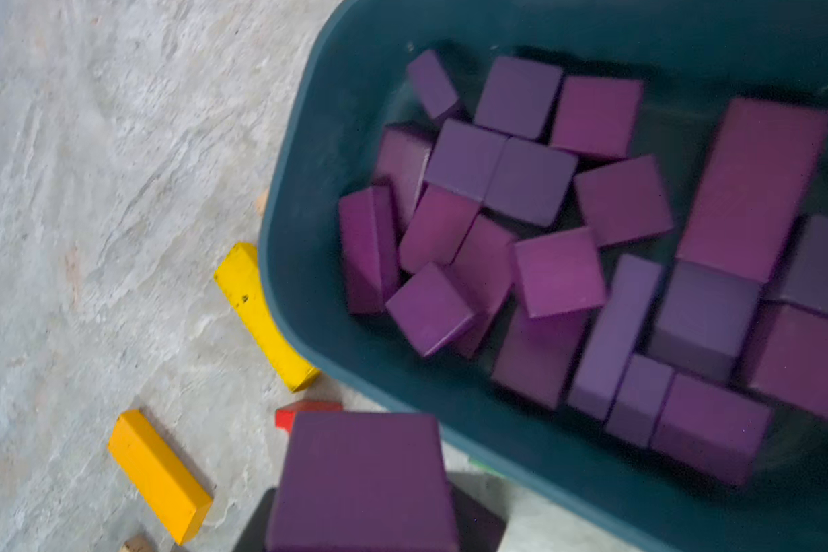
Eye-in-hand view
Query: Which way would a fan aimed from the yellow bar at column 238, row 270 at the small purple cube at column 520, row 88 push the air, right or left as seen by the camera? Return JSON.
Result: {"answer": "right"}
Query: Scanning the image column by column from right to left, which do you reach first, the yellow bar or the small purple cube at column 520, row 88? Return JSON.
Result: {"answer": "the small purple cube"}
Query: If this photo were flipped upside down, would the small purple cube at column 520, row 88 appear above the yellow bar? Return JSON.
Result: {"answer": "no"}
